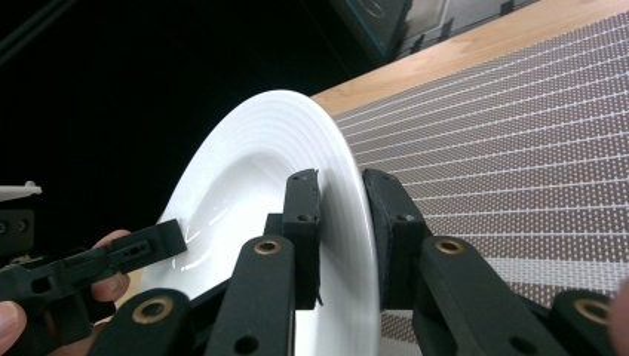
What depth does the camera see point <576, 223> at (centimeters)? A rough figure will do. About 14 cm.
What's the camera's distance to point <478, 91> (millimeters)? The depth is 221 mm.
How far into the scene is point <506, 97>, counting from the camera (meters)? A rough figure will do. Its depth is about 0.20 m.
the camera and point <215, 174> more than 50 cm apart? Nope
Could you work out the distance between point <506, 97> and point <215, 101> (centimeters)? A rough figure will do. It comes to 126 cm.
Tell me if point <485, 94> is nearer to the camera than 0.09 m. Nope
